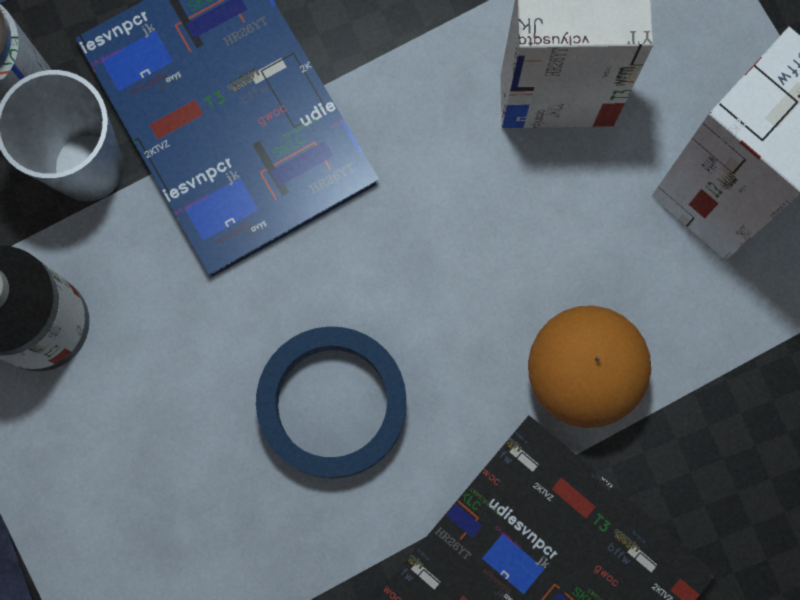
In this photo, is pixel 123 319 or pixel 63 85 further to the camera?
pixel 123 319

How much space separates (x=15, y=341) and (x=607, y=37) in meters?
0.41

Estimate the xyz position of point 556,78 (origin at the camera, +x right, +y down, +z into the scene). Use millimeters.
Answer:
(101, -142, 892)

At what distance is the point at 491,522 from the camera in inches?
36.92

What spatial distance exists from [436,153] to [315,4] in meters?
0.14

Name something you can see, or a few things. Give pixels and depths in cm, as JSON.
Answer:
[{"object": "cup", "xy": [61, 135], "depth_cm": 98.2}]

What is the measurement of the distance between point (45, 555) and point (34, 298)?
0.20 m

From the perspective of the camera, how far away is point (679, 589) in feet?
3.05

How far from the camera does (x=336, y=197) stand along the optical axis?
97.9cm

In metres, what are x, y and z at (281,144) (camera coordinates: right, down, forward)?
(-0.084, -0.110, 0.986)

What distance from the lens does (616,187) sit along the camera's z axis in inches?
39.03

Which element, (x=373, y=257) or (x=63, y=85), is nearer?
(x=63, y=85)

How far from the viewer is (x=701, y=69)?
100.6 centimetres

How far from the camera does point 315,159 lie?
3.228 feet

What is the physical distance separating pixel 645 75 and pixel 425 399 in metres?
0.28

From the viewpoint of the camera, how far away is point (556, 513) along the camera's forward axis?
938mm

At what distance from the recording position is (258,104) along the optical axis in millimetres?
991
